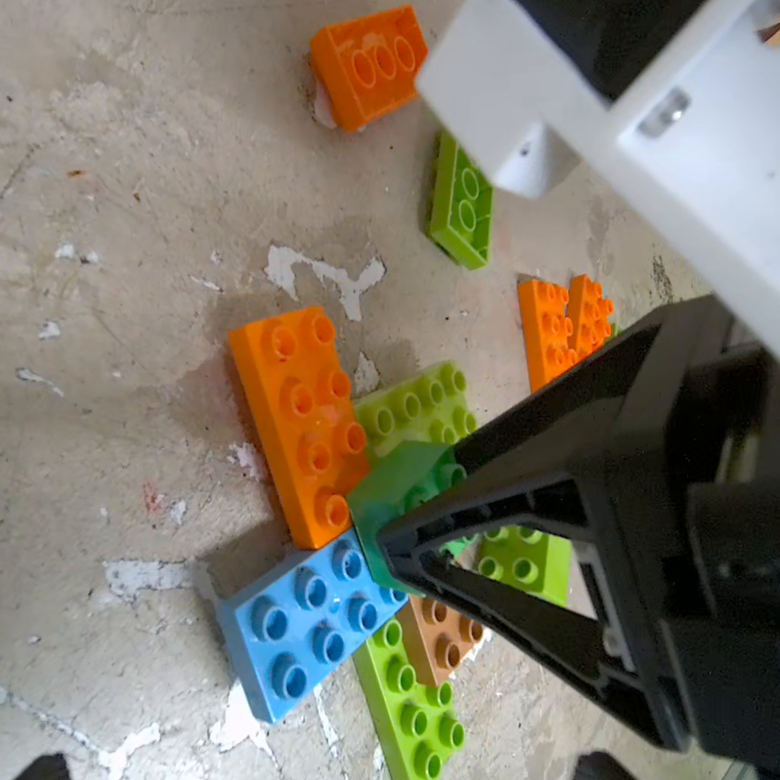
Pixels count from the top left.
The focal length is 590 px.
The depth of the orange brick at pixel (286, 348) is 17.5 cm.
The maximum extent of the blue brick at pixel (298, 622) is roughly 4.7 cm.
A grasp on the blue brick at pixel (298, 622) requires a jaw opening of about 3.3 cm.
